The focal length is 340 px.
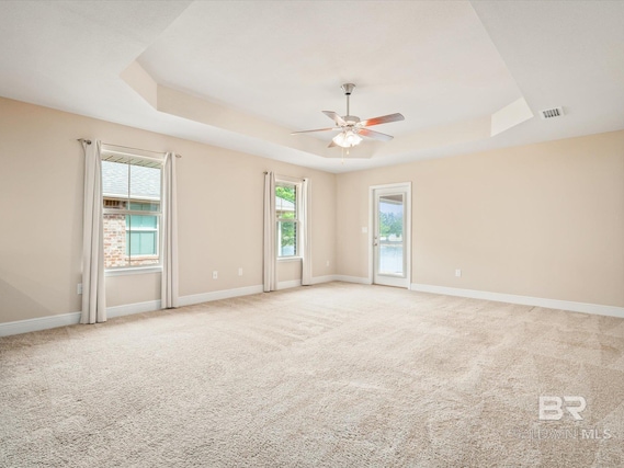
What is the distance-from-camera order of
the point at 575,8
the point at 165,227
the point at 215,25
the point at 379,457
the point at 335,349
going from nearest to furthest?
the point at 379,457 → the point at 575,8 → the point at 215,25 → the point at 335,349 → the point at 165,227

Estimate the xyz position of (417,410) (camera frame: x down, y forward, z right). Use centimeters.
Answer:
(118, 231, 70)

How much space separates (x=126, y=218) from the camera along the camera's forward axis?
4899mm

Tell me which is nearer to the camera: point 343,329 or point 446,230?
point 343,329

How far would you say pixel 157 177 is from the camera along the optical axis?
17.1 ft

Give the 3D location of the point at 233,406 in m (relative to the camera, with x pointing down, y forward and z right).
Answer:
(1.17, 2.31, -0.54)

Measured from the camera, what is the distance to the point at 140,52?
2.91m

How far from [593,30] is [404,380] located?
2.97 meters

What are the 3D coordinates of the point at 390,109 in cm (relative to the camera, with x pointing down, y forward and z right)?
(-186, 512, 117)

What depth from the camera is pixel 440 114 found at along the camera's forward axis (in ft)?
17.6

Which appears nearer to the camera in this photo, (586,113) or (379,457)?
(379,457)

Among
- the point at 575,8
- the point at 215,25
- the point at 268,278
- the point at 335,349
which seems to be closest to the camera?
the point at 575,8

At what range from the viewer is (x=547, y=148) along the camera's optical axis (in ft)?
18.4

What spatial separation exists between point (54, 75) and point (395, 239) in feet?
21.0

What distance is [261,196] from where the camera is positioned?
6689 mm

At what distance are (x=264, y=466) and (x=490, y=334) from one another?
10.9 feet

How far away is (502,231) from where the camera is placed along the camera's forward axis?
6066 millimetres

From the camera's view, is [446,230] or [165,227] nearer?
[165,227]

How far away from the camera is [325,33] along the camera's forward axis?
309cm

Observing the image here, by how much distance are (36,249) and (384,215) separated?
20.6ft

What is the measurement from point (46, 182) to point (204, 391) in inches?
135

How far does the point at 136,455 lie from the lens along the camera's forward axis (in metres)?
1.76

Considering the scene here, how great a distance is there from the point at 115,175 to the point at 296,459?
453cm
